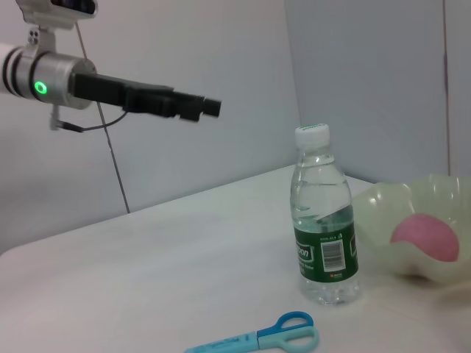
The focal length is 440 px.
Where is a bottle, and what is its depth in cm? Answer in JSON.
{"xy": [324, 221], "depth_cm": 42.3}
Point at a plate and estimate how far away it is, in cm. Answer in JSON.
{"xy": [383, 213], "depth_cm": 56.7}
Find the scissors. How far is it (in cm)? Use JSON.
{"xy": [257, 340], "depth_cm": 40.4}
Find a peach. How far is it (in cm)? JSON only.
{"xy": [426, 237], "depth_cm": 44.5}
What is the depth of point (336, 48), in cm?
76.4
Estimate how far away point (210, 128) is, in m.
0.881
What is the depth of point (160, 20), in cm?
79.4
